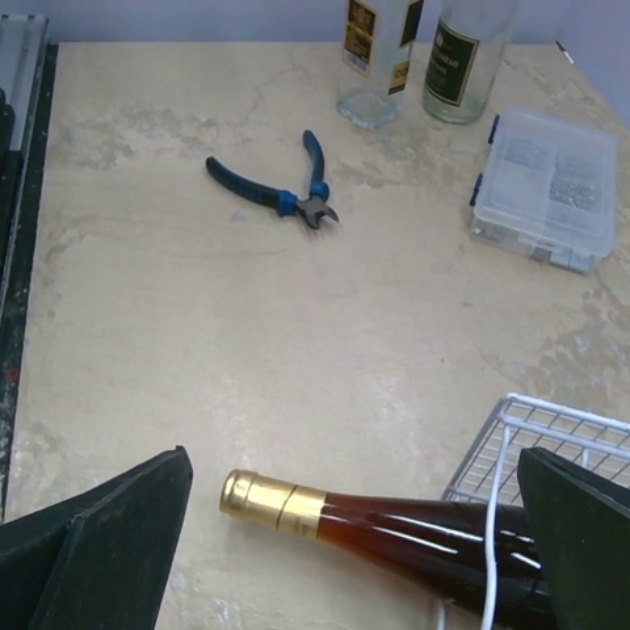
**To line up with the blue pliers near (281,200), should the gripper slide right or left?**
left

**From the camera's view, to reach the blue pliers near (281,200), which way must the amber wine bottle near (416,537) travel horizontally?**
left

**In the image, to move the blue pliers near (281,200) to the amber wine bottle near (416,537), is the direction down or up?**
down

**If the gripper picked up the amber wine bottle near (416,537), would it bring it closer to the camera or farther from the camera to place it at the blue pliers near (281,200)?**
farther

